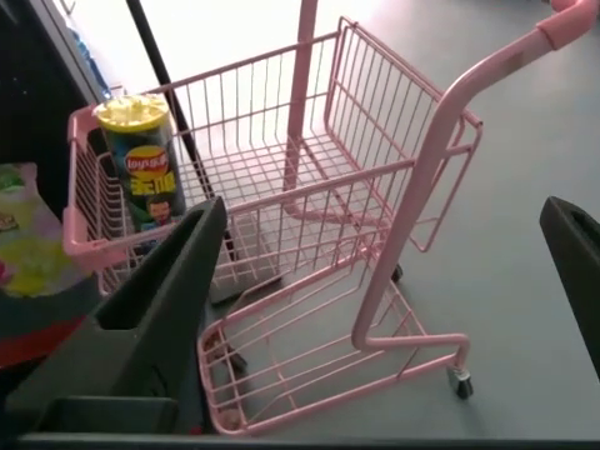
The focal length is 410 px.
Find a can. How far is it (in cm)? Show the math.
Location: (133, 114)
Edges: (116, 170), (173, 150)
Size in pixels = √((173 - 116)² + (170 - 150)²) = 60 px
True size ≈ 6.3 cm
Depth = focal length · true size / size in pixels = 410 · 6.3 / 60 = 43.0 cm
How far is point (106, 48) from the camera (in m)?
2.509
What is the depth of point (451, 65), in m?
2.486
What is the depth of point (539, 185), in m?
1.632
